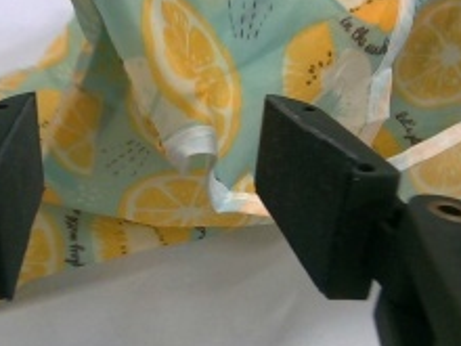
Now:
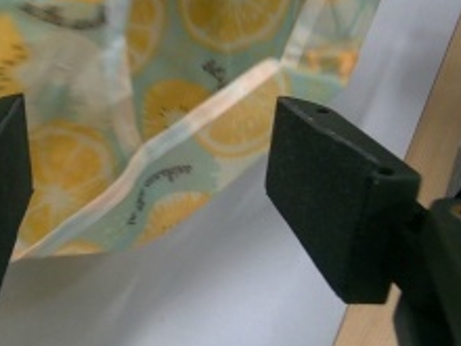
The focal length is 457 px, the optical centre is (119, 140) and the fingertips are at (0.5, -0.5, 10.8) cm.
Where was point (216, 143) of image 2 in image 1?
[422, 182]
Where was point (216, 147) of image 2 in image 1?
[422, 185]
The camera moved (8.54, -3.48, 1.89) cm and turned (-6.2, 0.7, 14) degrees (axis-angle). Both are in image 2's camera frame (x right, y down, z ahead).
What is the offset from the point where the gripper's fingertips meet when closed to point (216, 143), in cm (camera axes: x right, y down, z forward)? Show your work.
Same point in image 1: (422, 182)
Lens distortion: small
Corrected for the turn = (422, 182) rotated by (6.2, -0.7, -14) degrees = (411, 59)
Shift in x = 411 - 216 = 195 px
Pixels from centre = 411 - 119 = 292 px
Depth = (focal length × move right - pixels from centre × move ahead) / shift = (457 × 8.54 - 292 × 1.89) / 195 = (3902.78 - 551.88) / 195 = 3350.9 / 195 = 17.2 cm
Right of the camera = (x - centre x) × depth / focal length = (216 - 119) × 17.2 / 457 = 3.7 cm
Down from the camera = (y - centre y) × depth / focal length = (143 - 140) × 17.2 / 457 = 0.1 cm
Offset = (right, down, depth) - fingertips = (3.7, 0.1, 17.2) - (0.5, -0.5, 10.8) = (3.2, 0.6, 6.4) cm
Would closing now pinch that exact spot? no
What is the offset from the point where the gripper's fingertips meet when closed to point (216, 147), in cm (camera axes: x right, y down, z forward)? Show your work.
Same point in image 1: (422, 185)
Lens distortion: small
Corrected for the turn = (422, 185) rotated by (6.2, -0.7, -14) degrees = (411, 62)
Shift in x = 411 - 216 = 195 px
Pixels from centre = 411 - 119 = 292 px
Depth = (focal length × move right - pixels from centre × move ahead) / shift = (457 × 8.54 - 292 × 1.89) / 195 = (3902.78 - 551.88) / 195 = 3350.9 / 195 = 17.2 cm
Right of the camera = (x - centre x) × depth / focal length = (216 - 119) × 17.2 / 457 = 3.7 cm
Down from the camera = (y - centre y) × depth / focal length = (147 - 140) × 17.2 / 457 = 0.3 cm
Offset = (right, down, depth) - fingertips = (3.7, 0.3, 17.2) - (0.5, -0.5, 10.8) = (3.2, 0.8, 6.4) cm
Would closing now pinch that exact spot? no
